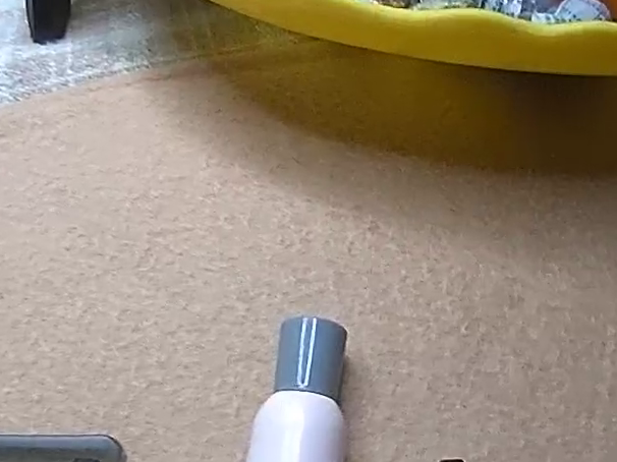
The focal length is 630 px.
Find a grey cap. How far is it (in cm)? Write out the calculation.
Pixel: (311, 342)
Endpoints: (306, 390), (315, 317)
Apparent span = sqrt((315 - 306)^2 + (390 - 317)^2) = 74 px
Real span: about 1.6 cm
Distance = focal length * real span / apparent span = 630 * 1.6 / 74 = 13.6 cm
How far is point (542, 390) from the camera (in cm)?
14.4
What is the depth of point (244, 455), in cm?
14.3
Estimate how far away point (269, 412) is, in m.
0.13
